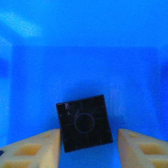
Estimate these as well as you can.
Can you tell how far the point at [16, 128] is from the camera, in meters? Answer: 0.110 meters
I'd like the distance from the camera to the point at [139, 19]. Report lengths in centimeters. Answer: 8.2 centimeters
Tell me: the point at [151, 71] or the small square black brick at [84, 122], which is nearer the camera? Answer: the small square black brick at [84, 122]
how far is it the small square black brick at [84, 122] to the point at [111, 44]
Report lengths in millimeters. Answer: 67 millimeters
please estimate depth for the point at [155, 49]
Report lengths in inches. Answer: 4.6 inches
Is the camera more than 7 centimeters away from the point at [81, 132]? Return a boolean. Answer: true
